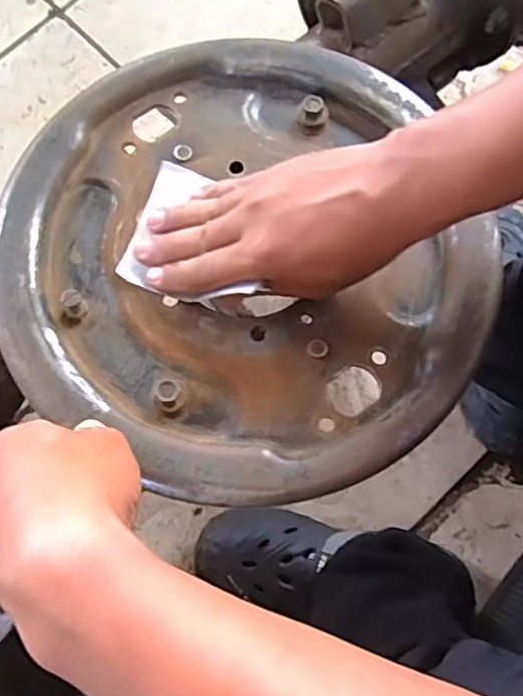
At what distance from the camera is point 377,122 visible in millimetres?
413

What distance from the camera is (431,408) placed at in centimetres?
34.8

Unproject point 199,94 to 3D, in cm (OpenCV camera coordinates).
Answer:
(-4.2, -17.1, 42.7)

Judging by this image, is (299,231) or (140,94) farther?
(140,94)

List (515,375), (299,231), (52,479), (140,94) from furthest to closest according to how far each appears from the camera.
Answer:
(515,375) → (140,94) → (299,231) → (52,479)

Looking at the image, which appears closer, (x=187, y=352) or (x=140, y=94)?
(x=187, y=352)

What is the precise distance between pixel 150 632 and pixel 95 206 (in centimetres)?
27.9

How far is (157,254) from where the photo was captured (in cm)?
37.4

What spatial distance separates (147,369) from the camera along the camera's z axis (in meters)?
0.37

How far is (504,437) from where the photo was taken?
653 millimetres

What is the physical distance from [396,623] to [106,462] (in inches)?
10.27

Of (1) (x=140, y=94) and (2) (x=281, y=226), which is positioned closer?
(2) (x=281, y=226)

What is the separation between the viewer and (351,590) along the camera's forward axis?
49.0 cm

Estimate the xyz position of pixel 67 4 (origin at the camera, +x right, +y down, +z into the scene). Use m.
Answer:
(-0.263, -0.465, 0.864)

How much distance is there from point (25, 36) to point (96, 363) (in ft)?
2.25

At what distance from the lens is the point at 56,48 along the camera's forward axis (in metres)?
0.84

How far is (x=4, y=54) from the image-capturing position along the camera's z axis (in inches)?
33.55

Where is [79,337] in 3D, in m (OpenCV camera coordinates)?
(-0.108, -0.006, 0.375)

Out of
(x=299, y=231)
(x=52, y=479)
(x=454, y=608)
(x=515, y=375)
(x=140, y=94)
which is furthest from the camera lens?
(x=515, y=375)

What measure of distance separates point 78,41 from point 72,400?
676 millimetres

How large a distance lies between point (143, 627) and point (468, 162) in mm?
242

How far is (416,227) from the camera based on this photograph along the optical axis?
0.32m
